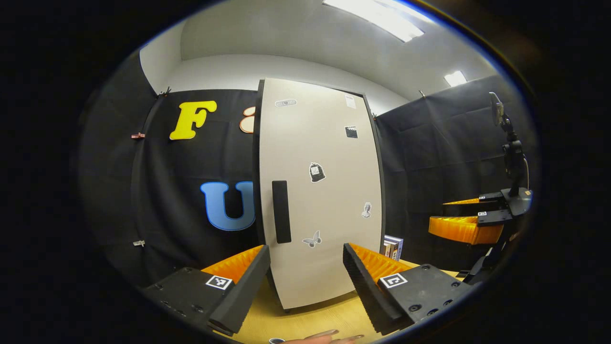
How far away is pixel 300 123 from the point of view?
15.20 inches

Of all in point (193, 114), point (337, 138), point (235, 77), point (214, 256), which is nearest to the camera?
point (337, 138)

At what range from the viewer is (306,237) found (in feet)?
1.087

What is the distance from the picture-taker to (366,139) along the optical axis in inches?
16.94

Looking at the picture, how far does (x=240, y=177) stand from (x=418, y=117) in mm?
1420

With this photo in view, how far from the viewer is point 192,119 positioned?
0.707 m

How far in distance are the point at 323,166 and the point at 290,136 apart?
0.390 feet

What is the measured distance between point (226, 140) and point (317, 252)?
79.4cm

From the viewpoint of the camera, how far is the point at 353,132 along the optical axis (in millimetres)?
425

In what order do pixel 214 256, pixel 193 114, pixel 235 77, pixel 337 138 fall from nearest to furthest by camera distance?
pixel 337 138 → pixel 214 256 → pixel 193 114 → pixel 235 77

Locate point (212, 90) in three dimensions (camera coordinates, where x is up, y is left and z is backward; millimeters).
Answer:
(675, 657, -794)

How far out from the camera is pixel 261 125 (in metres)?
0.350

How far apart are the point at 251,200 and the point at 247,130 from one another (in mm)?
478

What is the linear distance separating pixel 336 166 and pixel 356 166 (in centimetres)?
6.6

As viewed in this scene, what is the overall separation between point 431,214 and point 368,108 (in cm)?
103.0

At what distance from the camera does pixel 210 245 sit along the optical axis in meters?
0.631

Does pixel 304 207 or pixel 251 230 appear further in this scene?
pixel 251 230

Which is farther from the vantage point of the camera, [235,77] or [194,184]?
[235,77]

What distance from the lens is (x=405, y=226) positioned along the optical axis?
3.262ft

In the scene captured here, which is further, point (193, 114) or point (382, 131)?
point (382, 131)

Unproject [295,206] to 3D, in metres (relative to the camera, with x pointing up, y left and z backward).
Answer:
(-0.085, 0.021, -0.337)

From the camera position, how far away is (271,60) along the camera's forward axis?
3.652 ft

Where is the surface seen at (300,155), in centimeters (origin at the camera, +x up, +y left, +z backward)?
(5.0, 1.1, -36.6)
